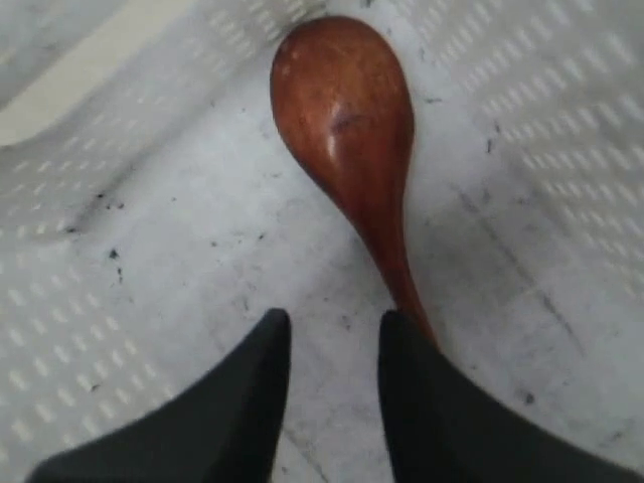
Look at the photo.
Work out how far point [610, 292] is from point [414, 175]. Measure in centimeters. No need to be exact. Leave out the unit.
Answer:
7
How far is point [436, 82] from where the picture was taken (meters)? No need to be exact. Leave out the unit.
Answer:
0.15
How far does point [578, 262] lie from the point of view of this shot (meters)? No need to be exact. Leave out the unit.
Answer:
0.15
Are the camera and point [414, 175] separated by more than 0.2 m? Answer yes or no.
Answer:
no
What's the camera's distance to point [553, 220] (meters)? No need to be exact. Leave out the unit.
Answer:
0.15
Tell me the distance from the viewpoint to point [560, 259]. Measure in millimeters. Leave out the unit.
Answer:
153
